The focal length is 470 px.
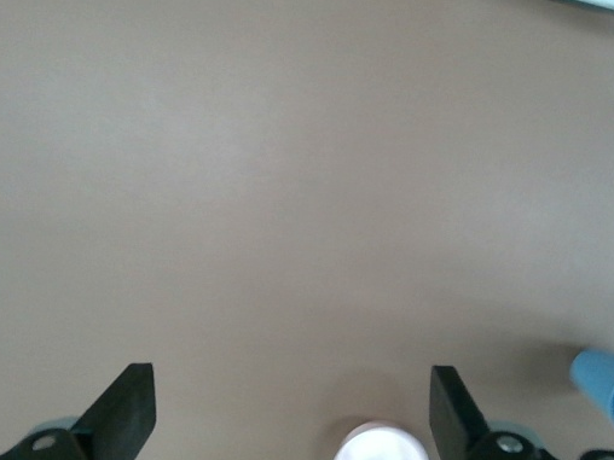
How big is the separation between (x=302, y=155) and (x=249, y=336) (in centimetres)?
25.2

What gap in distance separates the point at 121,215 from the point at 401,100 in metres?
0.399

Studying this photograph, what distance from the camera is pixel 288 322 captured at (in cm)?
63.2

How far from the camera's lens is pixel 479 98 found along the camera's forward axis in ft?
1.968

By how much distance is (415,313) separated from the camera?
626 millimetres

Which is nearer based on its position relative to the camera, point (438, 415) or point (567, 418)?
point (438, 415)

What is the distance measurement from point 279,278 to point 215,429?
22.6 centimetres

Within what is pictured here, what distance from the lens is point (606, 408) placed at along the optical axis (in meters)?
0.539

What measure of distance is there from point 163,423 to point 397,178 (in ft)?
1.501

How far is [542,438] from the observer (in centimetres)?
63.6

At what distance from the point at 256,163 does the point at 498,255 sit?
1.125ft

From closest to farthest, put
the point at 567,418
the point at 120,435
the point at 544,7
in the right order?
the point at 120,435
the point at 544,7
the point at 567,418

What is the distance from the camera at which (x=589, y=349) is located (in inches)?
24.54

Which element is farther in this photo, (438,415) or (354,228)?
(354,228)

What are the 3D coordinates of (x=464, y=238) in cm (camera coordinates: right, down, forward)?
(20.9, 1.1, 61.6)

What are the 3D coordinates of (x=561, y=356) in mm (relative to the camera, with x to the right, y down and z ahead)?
(345, 172, 626)

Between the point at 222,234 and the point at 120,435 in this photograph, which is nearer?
the point at 120,435

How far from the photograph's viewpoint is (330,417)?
641 millimetres

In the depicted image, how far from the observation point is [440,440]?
0.451ft

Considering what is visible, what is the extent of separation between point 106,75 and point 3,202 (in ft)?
0.717

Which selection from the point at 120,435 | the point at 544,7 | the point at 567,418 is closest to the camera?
the point at 120,435

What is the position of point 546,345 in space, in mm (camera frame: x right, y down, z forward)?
(325, 157, 625)

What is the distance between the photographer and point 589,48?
0.590m
